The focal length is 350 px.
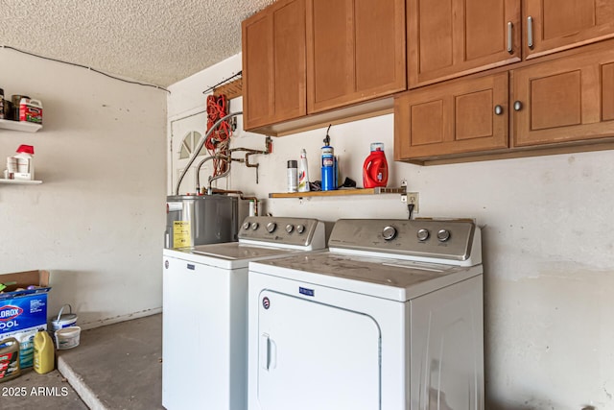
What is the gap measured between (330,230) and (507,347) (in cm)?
111

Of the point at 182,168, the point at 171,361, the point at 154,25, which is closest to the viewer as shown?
the point at 171,361

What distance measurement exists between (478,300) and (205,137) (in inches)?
88.5

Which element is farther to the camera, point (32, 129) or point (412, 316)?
point (32, 129)

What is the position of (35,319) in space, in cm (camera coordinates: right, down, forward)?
(-209, 88, 267)

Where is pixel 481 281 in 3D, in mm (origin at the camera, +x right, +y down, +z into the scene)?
(750, 331, 1492)

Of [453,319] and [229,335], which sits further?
[229,335]

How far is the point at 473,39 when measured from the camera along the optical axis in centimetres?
133

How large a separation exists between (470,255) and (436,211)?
1.32 feet

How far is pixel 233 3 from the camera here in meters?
2.20

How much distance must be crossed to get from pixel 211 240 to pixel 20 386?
1612 mm

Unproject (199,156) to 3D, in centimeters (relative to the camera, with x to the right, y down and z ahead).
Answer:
(-106, -47, 340)

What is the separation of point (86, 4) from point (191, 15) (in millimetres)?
636

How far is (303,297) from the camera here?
1.30 m

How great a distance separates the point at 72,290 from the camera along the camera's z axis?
317cm

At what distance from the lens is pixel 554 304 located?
56.9 inches

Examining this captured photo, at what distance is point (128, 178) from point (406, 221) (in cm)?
301

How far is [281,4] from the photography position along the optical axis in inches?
82.1

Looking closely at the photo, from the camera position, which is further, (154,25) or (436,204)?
(154,25)

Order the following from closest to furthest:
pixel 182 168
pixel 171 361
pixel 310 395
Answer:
pixel 310 395 < pixel 171 361 < pixel 182 168

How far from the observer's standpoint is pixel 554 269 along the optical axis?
1441mm

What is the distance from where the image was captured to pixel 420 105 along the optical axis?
150 cm

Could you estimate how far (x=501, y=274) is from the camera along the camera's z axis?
1570 millimetres
